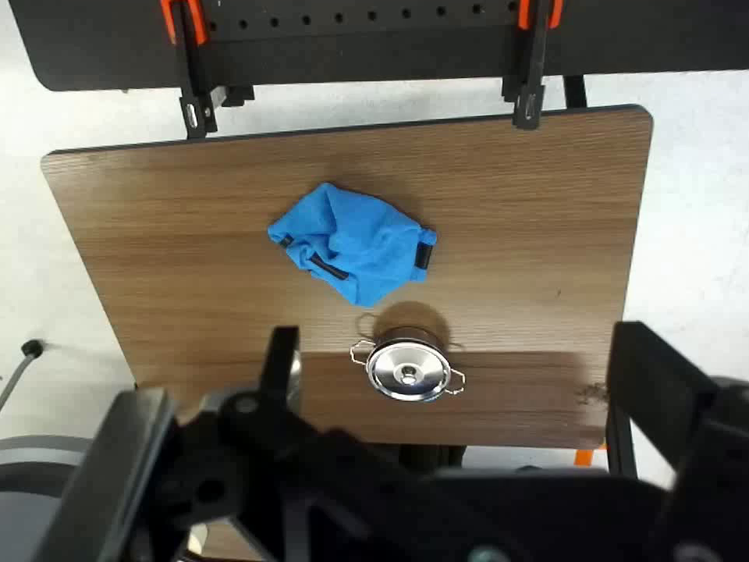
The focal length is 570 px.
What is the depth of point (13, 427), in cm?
212.2
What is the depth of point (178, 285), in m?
0.713
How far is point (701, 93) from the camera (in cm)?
113.8
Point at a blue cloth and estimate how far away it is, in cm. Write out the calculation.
Pixel: (346, 231)
Edge pixels: (293, 207), (415, 281)
Size in pixels = sqrt((415 - 293)^2 + (281 - 207)^2) = 143 px
Real size ≈ 15.5 cm
Distance = focal length * real size / size in pixels = 570 * 15.5 / 143 = 61.8 cm
